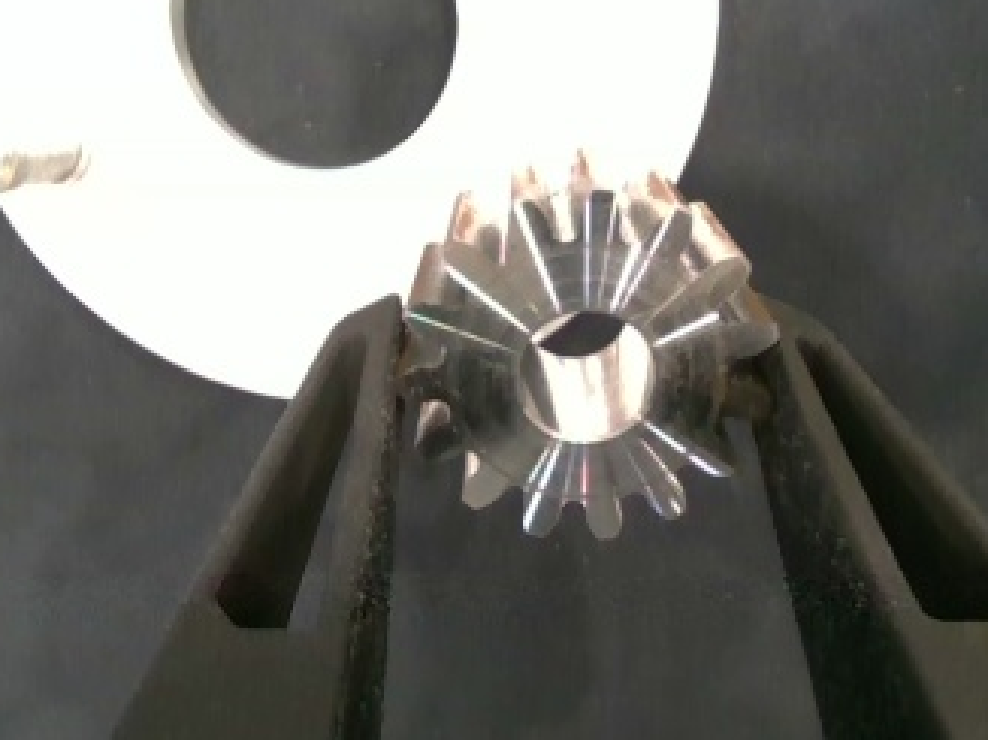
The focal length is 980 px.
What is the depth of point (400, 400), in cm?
11.1
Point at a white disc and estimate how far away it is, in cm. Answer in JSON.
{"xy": [216, 246], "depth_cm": 18.3}
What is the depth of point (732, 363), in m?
0.108
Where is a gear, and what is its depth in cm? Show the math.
Location: (584, 309)
Opposite edges: (411, 290), (724, 400)
Apparent span = sqrt((724 - 411)^2 + (400 - 290)^2) = 332 px
Real span: about 3.7 cm
Distance = focal length * real span / apparent span = 980 * 3.7 / 332 = 10.9 cm
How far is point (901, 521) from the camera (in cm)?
9.3
